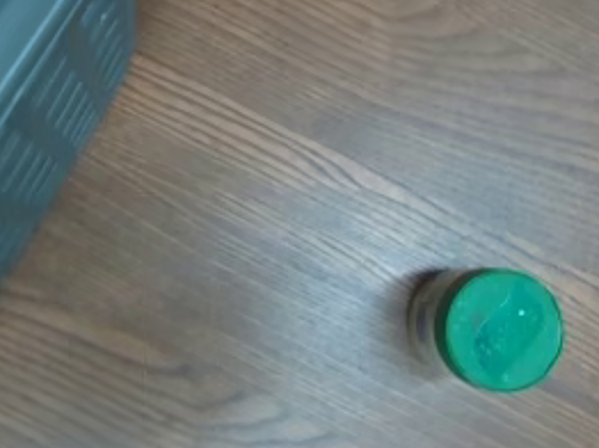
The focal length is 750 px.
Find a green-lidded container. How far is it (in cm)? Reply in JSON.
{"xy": [483, 312], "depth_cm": 39.4}
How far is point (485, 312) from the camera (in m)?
0.394
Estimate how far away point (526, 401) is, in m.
0.477
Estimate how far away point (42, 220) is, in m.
0.463
